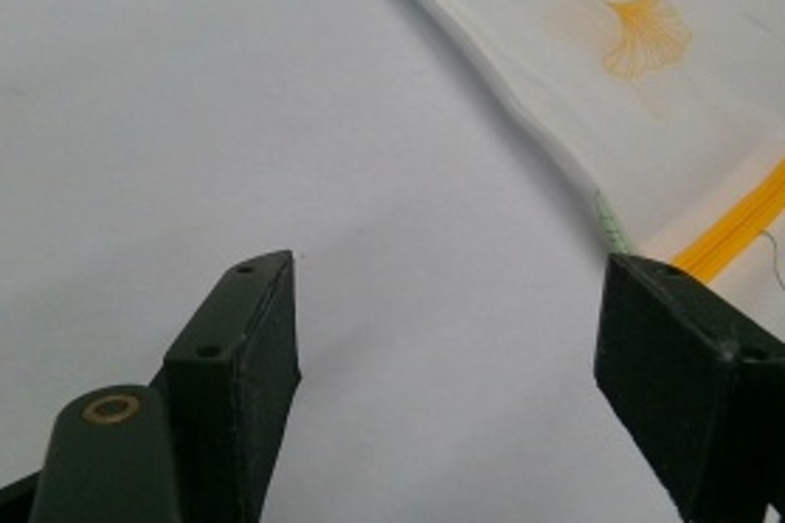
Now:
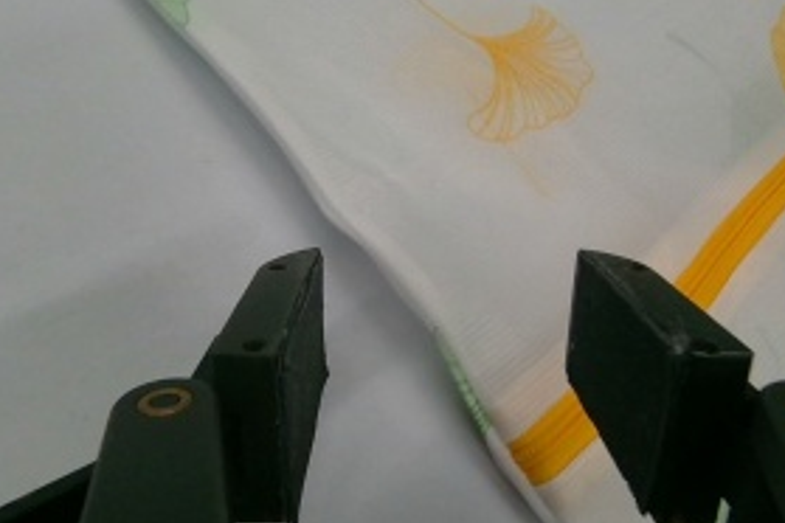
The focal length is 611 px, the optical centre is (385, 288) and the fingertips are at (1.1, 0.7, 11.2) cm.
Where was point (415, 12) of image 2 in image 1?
out of view
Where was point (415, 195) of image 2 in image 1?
[571, 105]
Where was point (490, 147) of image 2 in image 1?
[619, 80]
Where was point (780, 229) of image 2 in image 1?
out of view
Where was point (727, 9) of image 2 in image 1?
out of view
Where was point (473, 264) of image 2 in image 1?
[614, 156]
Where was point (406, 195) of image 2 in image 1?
[567, 104]
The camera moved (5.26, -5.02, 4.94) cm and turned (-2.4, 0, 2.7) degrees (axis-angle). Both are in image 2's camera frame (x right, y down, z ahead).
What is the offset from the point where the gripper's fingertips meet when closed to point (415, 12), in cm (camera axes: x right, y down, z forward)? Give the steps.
Same point in image 1: out of view, so can't triangulate
Depth by eye ≈ 17.6 cm
Right of the camera = (x − centre x) × depth / focal length = (415 − 385) × 17.6 / 611 = 0.9 cm
Down from the camera = (y − centre y) × depth / focal length = (12 − 288) × 17.6 / 611 = -8.0 cm
Offset = (right, down, depth) − fingertips = (0.9, -8.0, 17.6) − (1.1, 0.7, 11.2) = (-0.2, -8.7, 6.4) cm
Between the fingers? no
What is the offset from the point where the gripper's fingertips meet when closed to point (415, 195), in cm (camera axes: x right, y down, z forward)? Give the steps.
Same point in image 1: (571, 105)
Lens distortion: small
With the camera's turn undone = (571, 105) rotated by (2.4, 0, -2.7) degrees = (564, 68)
Parallax in x = 564 − 415 = 149 px
Pixels from centre = 564 − 385 = 179 px
Depth = (focal length × move right − pixels from centre × move ahead) / parallax = (611 × 5.26 − 179 × 4.94) / 149 = (3213.86 − 884.26) / 149 = 2329.6 / 149 = 15.6 cm
Right of the camera = (x − centre x) × depth / focal length = (415 − 385) × 15.6 / 611 = 0.8 cm
Down from the camera = (y − centre y) × depth / focal length = (195 − 288) × 15.6 / 611 = -2.4 cm
Offset = (right, down, depth) − fingertips = (0.8, -2.4, 15.6) − (1.1, 0.7, 11.2) = (-0.3, -3.1, 4.4) cm
Between the fingers? no
